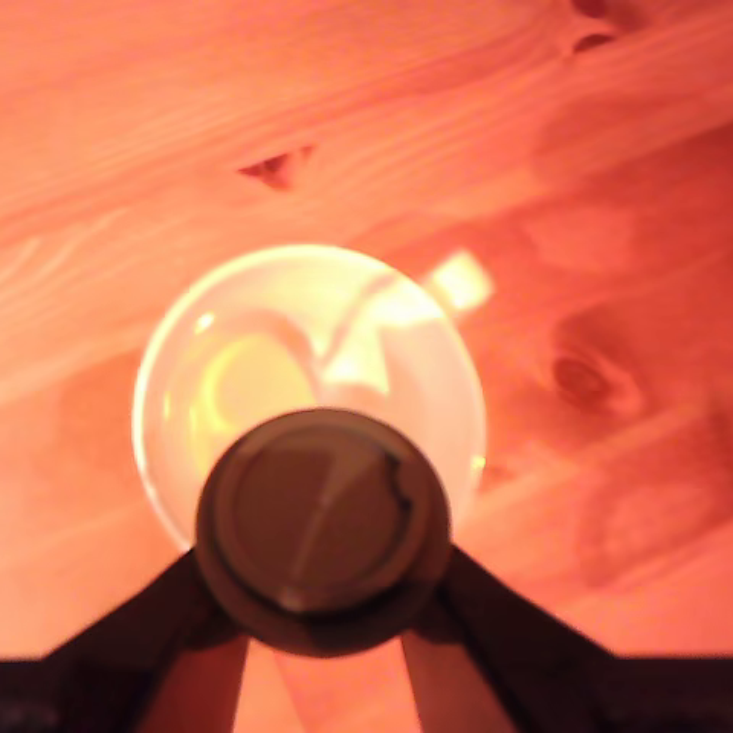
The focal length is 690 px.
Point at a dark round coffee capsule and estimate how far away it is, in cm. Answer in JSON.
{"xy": [324, 529], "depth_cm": 9.6}
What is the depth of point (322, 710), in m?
0.229
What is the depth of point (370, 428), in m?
0.103
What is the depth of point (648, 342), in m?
0.262
